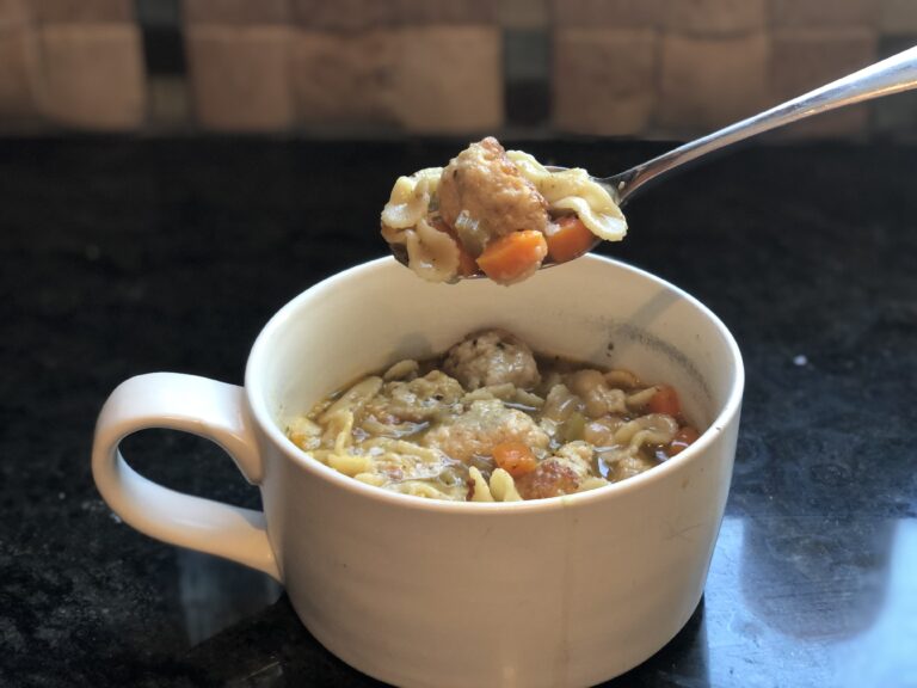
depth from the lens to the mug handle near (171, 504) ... 0.470 m
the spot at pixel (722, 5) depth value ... 0.693 m
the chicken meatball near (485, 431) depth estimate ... 0.489 m
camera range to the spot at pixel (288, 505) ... 0.442 m
